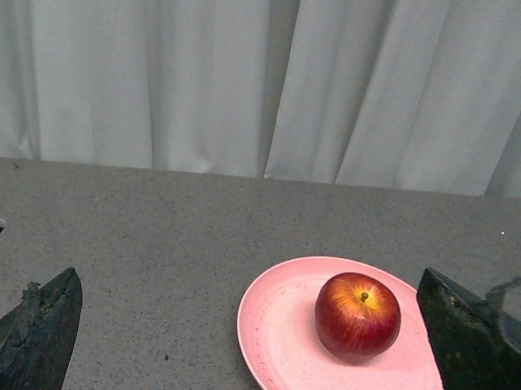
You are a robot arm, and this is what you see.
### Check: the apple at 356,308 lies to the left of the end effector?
no

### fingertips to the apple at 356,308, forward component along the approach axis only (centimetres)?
Around 19.9 centimetres forward.

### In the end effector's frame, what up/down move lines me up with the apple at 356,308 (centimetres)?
Shift 20.2 centimetres down.

